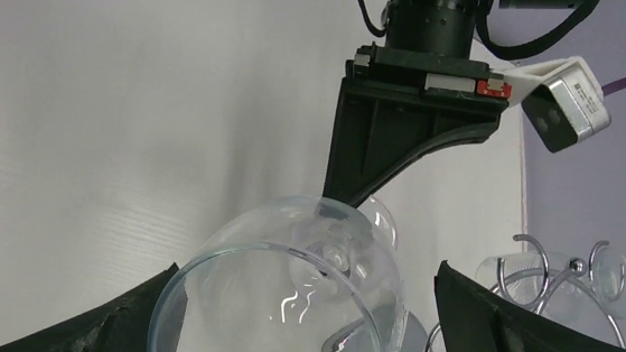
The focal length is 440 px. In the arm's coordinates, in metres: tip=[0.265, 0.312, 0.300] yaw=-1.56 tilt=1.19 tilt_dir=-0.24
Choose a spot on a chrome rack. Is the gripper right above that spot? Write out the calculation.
Chrome rack: pixel (560, 278)
Where the gripper would land: (147, 315)
Error right in the picture ≈ 0.199 m
Error up in the picture ≈ 0.015 m
Picture right, in the arm's axes = (cos(yaw), sin(yaw)) = (cos(-1.56), sin(-1.56)) = (0.011, -1.000)
Picture up, in the arm's axes = (-sin(yaw), cos(yaw)) = (1.000, 0.011)
Move = error right × picture right + error up × picture up = 0.199 × (0.011, -1.000) + 0.015 × (1.000, 0.011) = (0.017, -0.199) m
Target = tip + move = (0.265, 0.312) + (0.017, -0.199) = (0.282, 0.113) m
Length of the move = √(0.017² + (-0.199)²) = 0.200 m
Lined up (within 0.02 m)? 0.200 ≥ 0.02, so no
